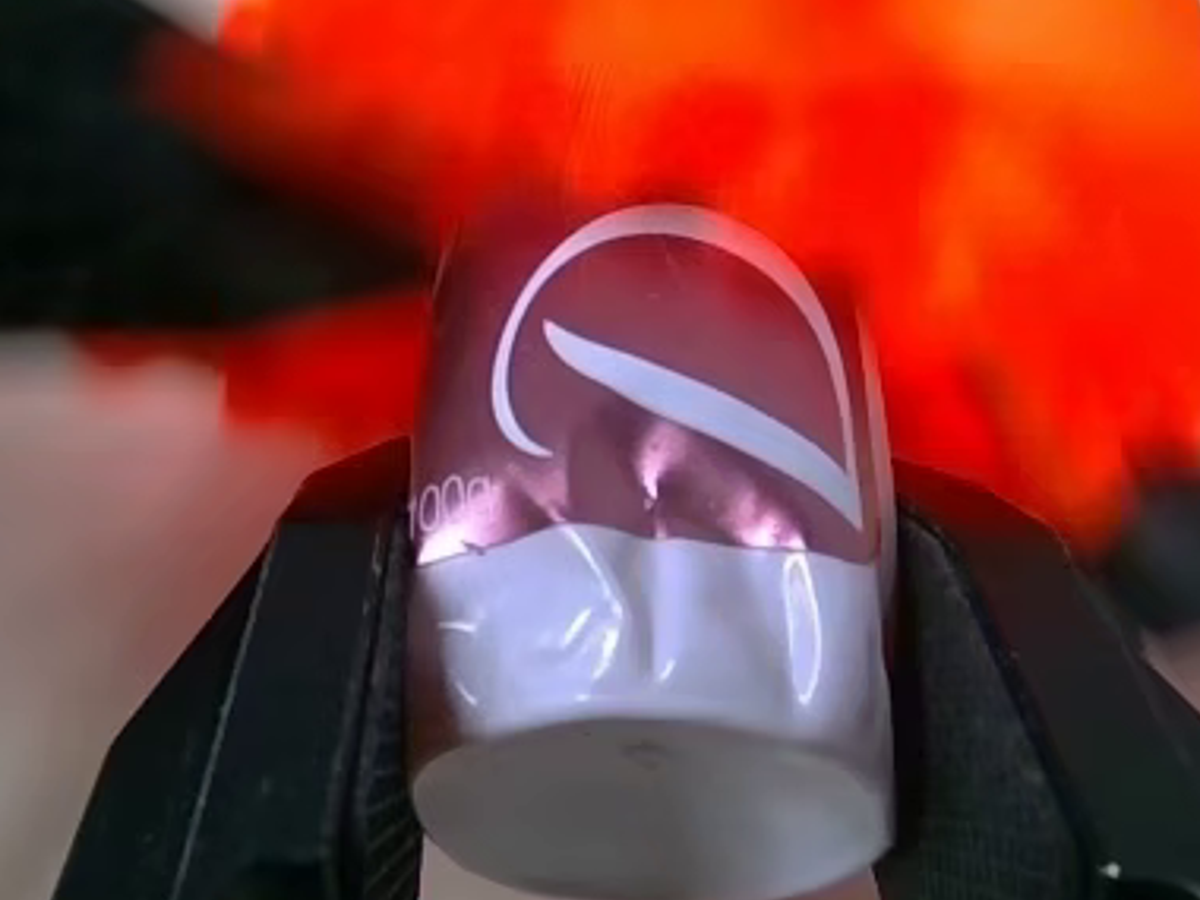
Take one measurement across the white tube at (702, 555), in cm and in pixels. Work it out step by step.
Real size ≈ 2.9 cm
Edges: (418, 555), (895, 555)
Apparent size = 895 − 418 = 477 px
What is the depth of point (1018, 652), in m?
0.065
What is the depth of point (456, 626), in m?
0.070
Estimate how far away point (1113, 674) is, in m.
0.064
